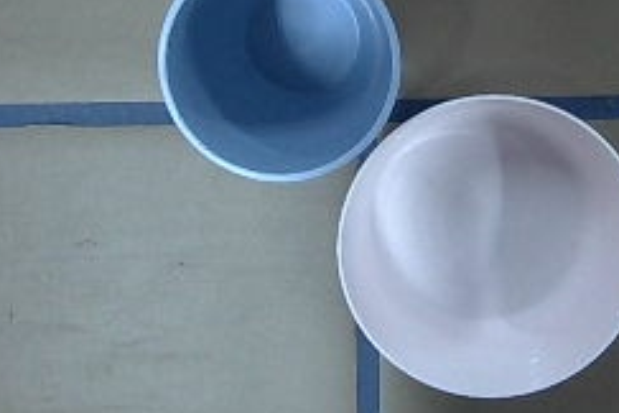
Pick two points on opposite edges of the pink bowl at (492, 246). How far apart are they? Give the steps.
Real size ≈ 11.9 cm
Opposite edges: (384, 356), (602, 138)
Apparent size = √((602 − 384)² + (356 − 138)²) = 308 px
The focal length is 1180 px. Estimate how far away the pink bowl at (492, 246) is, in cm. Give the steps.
Distance from the camera = focal length × real size ÷ apparent size = 1180 × 11.9 ÷ 308 = 45.6 cm
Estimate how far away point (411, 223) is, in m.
0.494
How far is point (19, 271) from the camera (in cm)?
49.9
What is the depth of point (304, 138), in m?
0.438
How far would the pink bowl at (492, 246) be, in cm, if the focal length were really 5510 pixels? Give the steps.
Distance from the camera = focal length × real size ÷ apparent size = 5510 × 11.9 ÷ 308 = 212.9 cm
